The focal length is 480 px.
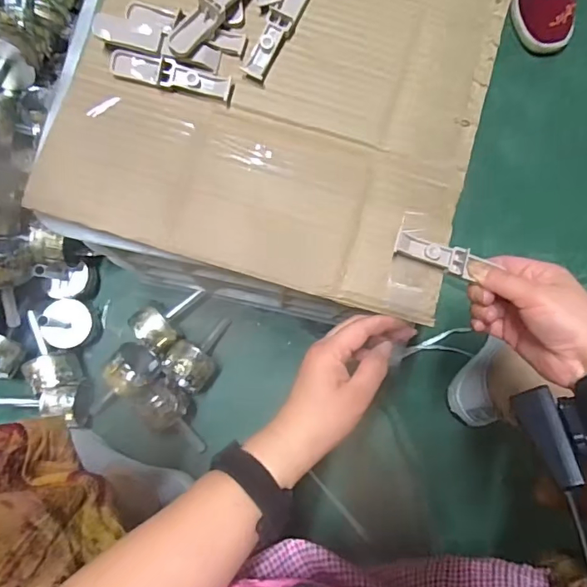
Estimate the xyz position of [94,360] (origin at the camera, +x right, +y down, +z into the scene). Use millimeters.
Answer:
(-276, 92, 676)

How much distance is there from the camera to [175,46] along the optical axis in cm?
38.6

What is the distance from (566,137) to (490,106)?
0.14 meters

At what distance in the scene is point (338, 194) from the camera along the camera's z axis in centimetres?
39.4

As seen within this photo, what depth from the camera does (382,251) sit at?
15.15 inches

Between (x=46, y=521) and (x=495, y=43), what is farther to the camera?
(x=495, y=43)

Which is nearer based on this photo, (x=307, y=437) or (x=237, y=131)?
(x=307, y=437)

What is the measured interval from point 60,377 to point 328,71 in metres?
0.49

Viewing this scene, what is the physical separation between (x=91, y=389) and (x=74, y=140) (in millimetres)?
395

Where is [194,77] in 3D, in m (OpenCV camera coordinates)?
(-0.081, -0.177, 0.391)

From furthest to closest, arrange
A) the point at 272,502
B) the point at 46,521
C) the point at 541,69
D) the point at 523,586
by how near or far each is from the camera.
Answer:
the point at 541,69 > the point at 272,502 > the point at 523,586 > the point at 46,521

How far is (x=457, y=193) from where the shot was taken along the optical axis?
1.297 ft

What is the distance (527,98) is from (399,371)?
0.47m

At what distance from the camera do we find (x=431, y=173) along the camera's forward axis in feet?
1.31

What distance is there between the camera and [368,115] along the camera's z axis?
400 millimetres

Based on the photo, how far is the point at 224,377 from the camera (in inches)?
26.68

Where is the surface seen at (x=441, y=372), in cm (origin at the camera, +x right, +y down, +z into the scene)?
(20.9, 11.0, 67.5)

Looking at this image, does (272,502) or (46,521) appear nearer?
(46,521)

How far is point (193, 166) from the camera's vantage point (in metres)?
0.39

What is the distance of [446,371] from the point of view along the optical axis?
675mm

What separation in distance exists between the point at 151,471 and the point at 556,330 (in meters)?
0.50

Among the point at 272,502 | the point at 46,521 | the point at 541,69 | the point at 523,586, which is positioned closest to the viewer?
the point at 46,521

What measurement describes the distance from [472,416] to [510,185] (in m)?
0.35
